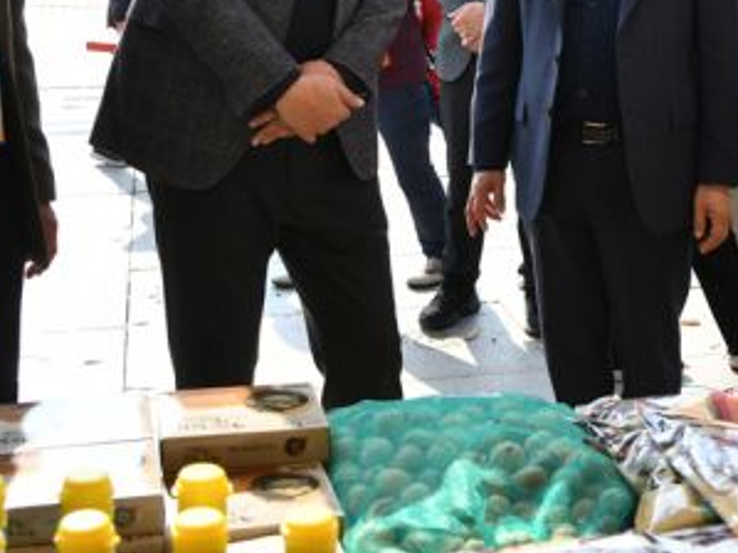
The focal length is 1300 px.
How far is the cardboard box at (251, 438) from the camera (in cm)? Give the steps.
Opposite edges: (155, 437), (328, 420)
True size ≈ 26.2 cm
Apparent size = √((328 - 155)² + (437 - 420)²) = 174 px
Distance from the camera = focal length · true size / apparent size = 1300 · 26.2 / 174 = 195.7 cm
